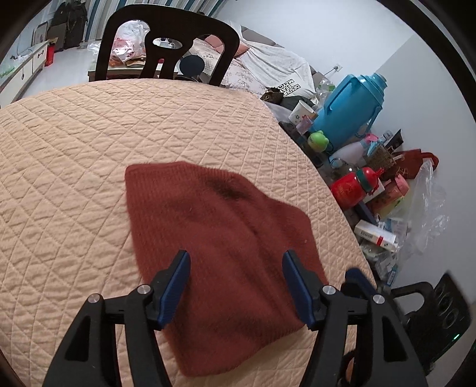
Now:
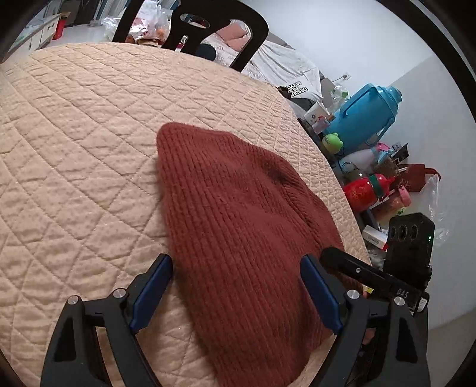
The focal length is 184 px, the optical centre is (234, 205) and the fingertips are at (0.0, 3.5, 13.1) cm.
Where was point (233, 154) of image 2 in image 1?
[183, 181]
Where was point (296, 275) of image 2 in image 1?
[234, 280]
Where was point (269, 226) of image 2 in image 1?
[209, 239]
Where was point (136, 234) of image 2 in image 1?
[117, 251]
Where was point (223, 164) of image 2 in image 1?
[168, 193]
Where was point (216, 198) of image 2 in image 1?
[158, 223]
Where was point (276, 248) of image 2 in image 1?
[213, 258]
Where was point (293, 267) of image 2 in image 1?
[232, 274]
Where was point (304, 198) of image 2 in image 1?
[254, 209]
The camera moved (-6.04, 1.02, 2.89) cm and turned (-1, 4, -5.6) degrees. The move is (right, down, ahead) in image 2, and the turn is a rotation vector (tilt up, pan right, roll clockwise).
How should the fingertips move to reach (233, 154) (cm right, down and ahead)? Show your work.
Same point in image 1: (183, 181)
Lens distortion: small
With the camera's turn undone = (183, 181) rotated by (1, -4, 5.6) degrees = (172, 172)
Parallax in x = 172 - 233 = -61 px
Pixels from centre = 172 - 234 = -62 px
Depth = (focal length × move right - pixels from centre × move ahead) / parallax = (184 × (-6.04) - (-62) × 2.89) / (-61) = (-1111.36 - (-179.18)) / (-61) = -932.18 / (-61) = 15.3 cm
Right of the camera = (x - centre x) × depth / focal length = (233 - 234) × 15.3 / 184 = -0.1 cm
Down from the camera = (y - centre y) × depth / focal length = (154 - 205) × 15.3 / 184 = -4.2 cm
From the fingertips = (right, down, depth) - fingertips = (-0.1, -4.2, 15.3) - (0.0, 3.5, 13.1) = (-0.1, -7.7, 2.2) cm
Is that point where the fingertips would close? no
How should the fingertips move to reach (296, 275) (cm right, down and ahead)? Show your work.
Same point in image 1: (234, 280)
Lens distortion: too large to triangulate
Depth ≈ 11.3 cm
Right of the camera ≈ 4.2 cm
Down from the camera ≈ 4.8 cm
From the fingertips = (right, down, depth) - fingertips = (4.2, 4.8, 11.3) - (0.0, 3.5, 13.1) = (4.2, 1.3, -1.8) cm
Is that point where the fingertips would close? maybe
